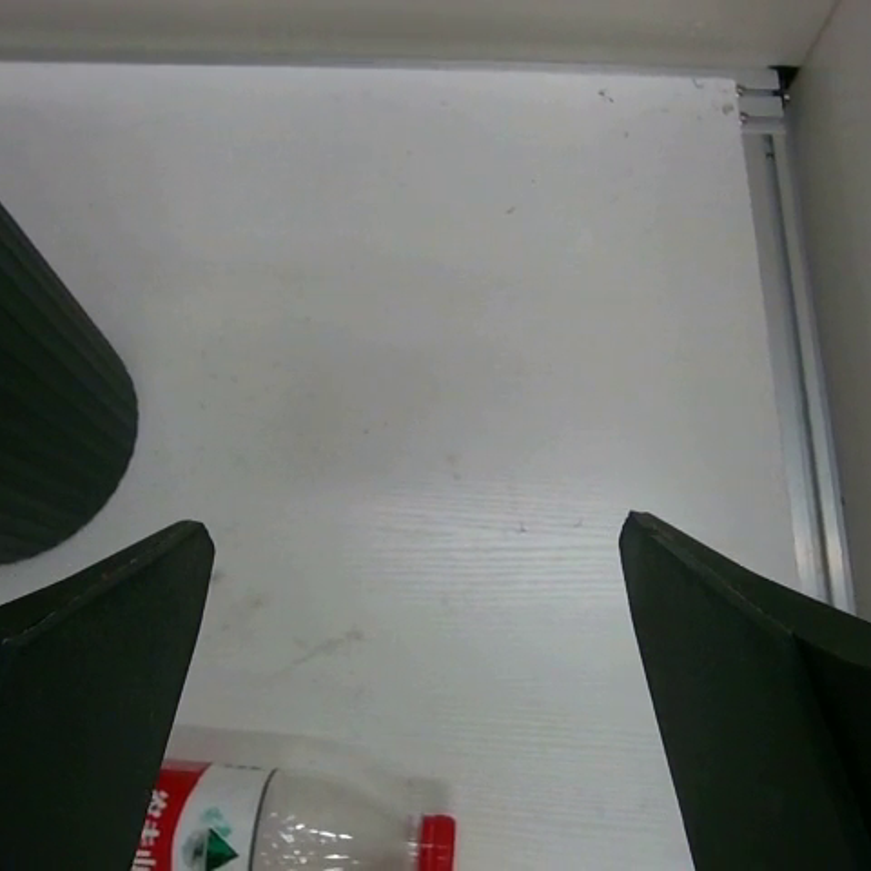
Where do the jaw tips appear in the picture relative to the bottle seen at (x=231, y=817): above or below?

Above.

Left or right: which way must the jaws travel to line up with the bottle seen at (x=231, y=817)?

Left.

